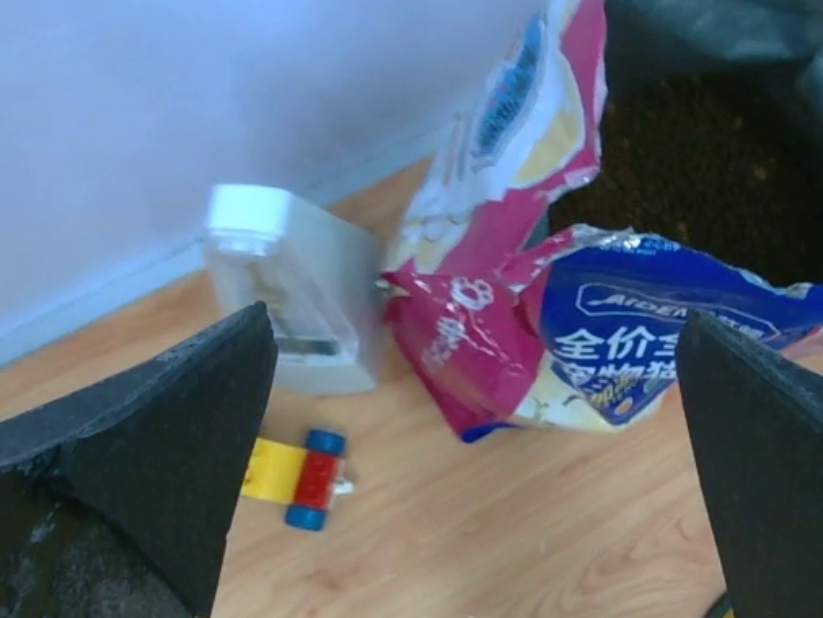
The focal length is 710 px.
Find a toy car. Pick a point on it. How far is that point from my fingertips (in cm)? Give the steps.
Where the fingertips would meet: at (473, 321), depth ≈ 14.9 cm
Toy car: at (292, 476), depth ≈ 41.2 cm
Forward = object depth - fingertip depth = 41.2 - 14.9 = 26.3 cm
Right of the fingertips ≈ -10.9 cm
Down from the fingertips ≈ 12.2 cm
Distance = √(forward² + right² + down²) = √(26.3² + (-10.9)² + 12.2²) = 31.0 cm
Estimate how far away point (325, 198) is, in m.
0.557
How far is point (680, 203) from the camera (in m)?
0.459
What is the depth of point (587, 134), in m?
0.238
